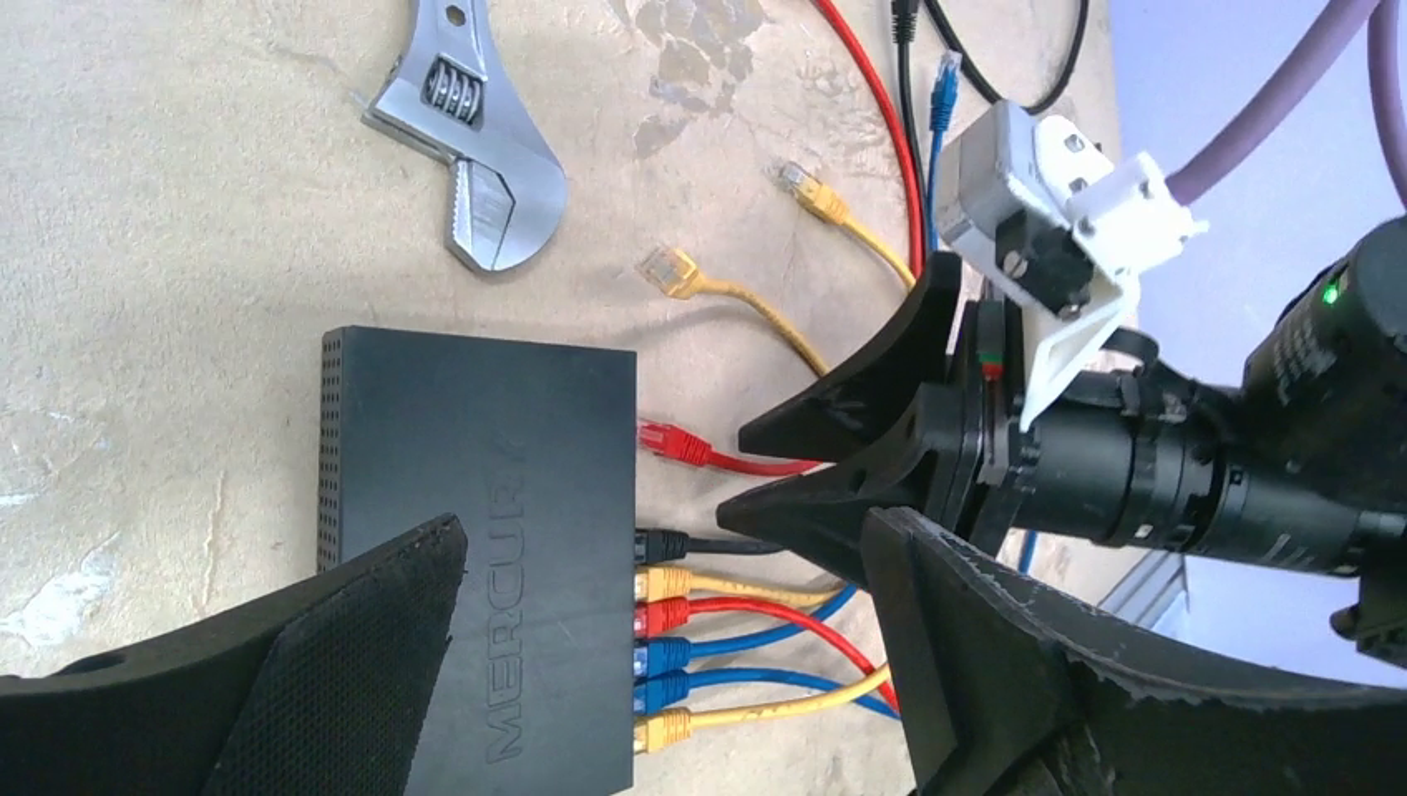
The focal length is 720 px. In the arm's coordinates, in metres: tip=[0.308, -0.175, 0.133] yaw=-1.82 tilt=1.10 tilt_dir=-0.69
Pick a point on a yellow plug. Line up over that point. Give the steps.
Yellow plug: at (661, 730)
Spot straight below the gripper: (482, 504)
Offset right in the image ≈ 0.080 m
Offset up in the image ≈ -0.089 m
Image right, in the arm's axes = (cos(yaw), sin(yaw)) = (cos(-1.82), sin(-1.82)) = (-0.247, -0.969)
Image up, in the arm's axes = (-sin(yaw), cos(yaw)) = (0.969, -0.247)
Move = offset right · image right + offset up · image up = 0.080 · (-0.247, -0.969) + (-0.089) · (0.969, -0.247) = (-0.106, -0.056) m
New position = tip + move = (0.308, -0.175) + (-0.106, -0.056) = (0.202, -0.231) m
Length of the move = √((-0.106)² + (-0.056)²) = 0.120 m
Lined up before the move (within 0.02 m)? 0.120 ≥ 0.02, so no
